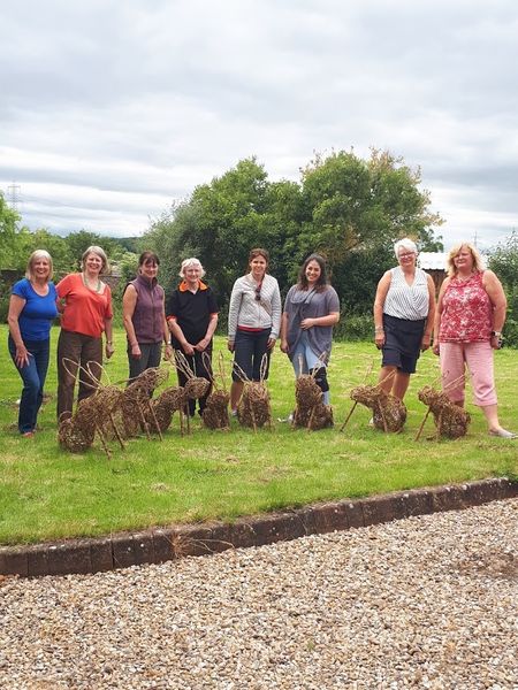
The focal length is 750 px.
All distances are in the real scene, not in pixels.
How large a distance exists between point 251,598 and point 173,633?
54 centimetres

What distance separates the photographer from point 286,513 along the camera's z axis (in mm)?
5051

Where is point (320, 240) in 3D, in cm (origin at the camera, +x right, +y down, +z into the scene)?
(214, -362, 2614)

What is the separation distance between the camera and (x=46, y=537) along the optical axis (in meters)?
4.47

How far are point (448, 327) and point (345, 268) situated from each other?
19.5 metres

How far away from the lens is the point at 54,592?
4023mm

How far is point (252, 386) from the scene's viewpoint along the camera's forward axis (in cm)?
751

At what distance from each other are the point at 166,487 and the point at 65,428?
1.42 metres

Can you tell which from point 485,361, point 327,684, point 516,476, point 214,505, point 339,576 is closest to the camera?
point 327,684

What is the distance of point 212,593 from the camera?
4.01 meters

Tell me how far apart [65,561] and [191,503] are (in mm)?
1065

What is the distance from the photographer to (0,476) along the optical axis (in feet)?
18.7

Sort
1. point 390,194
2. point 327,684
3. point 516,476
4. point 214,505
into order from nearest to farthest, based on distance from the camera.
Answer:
point 327,684
point 214,505
point 516,476
point 390,194

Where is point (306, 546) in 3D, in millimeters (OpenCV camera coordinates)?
(302, 1277, 4754)

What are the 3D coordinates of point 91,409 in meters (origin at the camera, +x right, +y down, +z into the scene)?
(-1.42, 0.55, 6.38)

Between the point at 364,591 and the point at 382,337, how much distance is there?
3.98m

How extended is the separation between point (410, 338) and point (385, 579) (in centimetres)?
382

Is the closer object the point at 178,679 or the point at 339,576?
the point at 178,679

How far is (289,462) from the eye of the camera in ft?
21.0

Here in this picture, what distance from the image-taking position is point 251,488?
18.2 feet

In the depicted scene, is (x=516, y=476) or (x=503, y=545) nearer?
(x=503, y=545)

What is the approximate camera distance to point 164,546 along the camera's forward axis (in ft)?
14.9
